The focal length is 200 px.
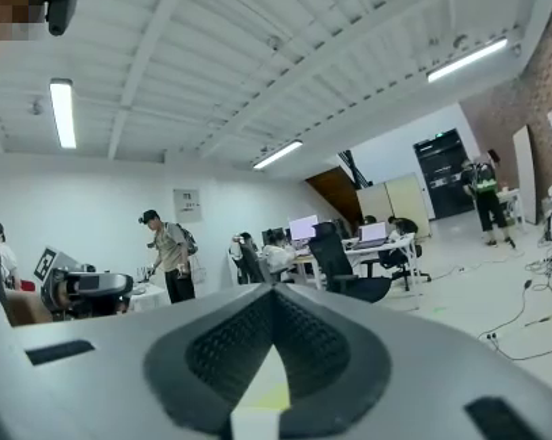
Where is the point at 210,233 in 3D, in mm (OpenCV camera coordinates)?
(-1200, 269, 3716)

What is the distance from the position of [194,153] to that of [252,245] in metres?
2.295

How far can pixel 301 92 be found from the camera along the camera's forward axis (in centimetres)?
254.5

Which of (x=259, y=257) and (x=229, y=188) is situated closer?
(x=259, y=257)

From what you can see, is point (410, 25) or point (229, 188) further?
point (229, 188)

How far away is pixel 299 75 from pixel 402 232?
224.4 cm

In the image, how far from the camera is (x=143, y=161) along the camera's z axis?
3.128 metres

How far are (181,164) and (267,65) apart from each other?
2.441 metres

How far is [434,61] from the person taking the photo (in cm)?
199.8

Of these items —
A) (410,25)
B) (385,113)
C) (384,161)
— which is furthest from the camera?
(384,161)

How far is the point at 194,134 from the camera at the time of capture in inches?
121.11

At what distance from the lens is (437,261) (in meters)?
3.001

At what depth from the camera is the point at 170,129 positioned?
2753 millimetres

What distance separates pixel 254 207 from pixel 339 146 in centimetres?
232.4

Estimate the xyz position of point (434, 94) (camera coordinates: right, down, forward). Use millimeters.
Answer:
(2708, -2005, 2506)

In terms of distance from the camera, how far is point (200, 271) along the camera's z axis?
135.13 inches

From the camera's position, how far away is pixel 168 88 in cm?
191.7

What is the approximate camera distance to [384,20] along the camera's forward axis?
3.996 feet

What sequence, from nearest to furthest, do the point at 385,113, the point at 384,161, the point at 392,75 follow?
the point at 392,75, the point at 385,113, the point at 384,161

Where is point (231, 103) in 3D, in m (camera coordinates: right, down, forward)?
(-0.627, -1.599, 2.495)

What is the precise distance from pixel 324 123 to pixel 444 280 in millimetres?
3239

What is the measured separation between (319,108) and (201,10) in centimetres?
243.3
